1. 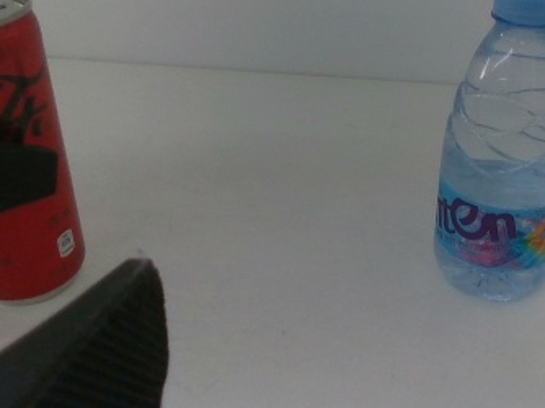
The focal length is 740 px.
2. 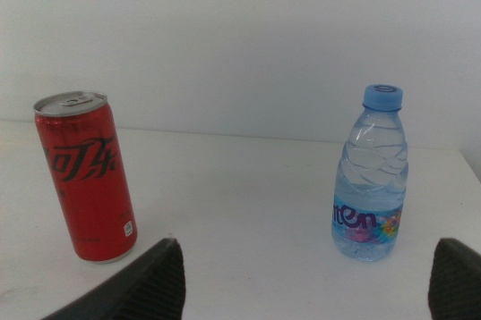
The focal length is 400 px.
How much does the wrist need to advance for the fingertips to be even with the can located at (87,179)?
20.4 centimetres.
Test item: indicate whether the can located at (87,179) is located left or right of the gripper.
Left.
